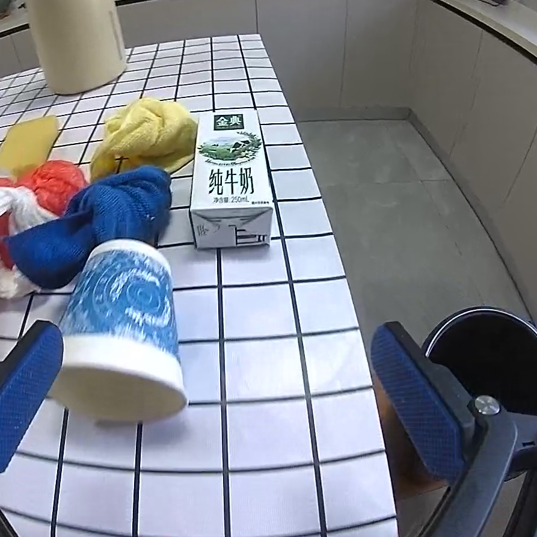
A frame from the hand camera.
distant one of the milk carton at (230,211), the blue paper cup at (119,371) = the milk carton
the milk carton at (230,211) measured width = 51 millimeters
